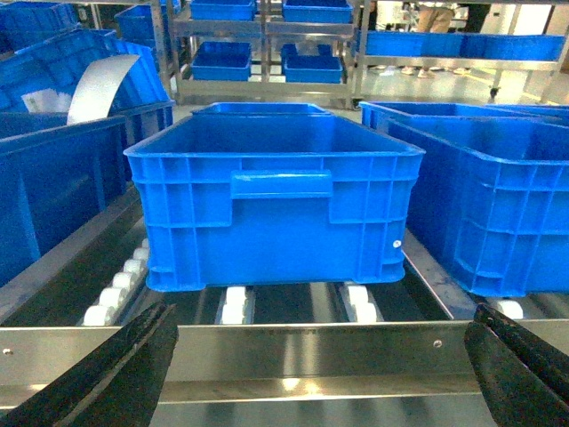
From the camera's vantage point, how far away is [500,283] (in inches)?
16.01

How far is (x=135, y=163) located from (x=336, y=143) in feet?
1.534

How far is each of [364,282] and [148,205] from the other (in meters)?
0.260

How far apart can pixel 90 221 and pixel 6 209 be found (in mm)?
163

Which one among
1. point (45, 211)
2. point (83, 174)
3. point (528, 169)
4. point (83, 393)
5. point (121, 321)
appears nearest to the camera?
point (83, 393)

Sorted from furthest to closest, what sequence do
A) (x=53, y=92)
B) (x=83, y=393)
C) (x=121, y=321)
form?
(x=53, y=92)
(x=121, y=321)
(x=83, y=393)

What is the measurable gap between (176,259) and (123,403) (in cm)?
34.0

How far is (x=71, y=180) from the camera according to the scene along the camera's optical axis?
55.2 cm

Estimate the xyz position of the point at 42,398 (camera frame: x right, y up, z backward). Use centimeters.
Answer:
(-4.8, -3.4, -6.8)

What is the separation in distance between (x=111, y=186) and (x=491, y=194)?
0.650 metres

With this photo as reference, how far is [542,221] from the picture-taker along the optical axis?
0.380 m

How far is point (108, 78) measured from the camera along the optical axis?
67.7 cm

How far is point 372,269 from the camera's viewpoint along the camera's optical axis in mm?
429

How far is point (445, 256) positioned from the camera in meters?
0.462

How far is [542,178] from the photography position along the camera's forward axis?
1.191ft

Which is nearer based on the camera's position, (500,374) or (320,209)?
(500,374)

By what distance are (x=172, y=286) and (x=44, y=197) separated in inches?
9.32

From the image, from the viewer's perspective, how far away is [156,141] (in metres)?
0.445

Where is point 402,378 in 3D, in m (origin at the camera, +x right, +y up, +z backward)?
(0.111, -0.157, -0.360)

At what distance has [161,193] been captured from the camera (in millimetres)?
372

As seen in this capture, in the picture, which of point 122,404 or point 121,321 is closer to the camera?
point 122,404

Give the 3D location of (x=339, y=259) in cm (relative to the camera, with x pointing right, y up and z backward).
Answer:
(5.5, -4.3, -42.2)

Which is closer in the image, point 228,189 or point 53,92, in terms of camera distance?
point 228,189
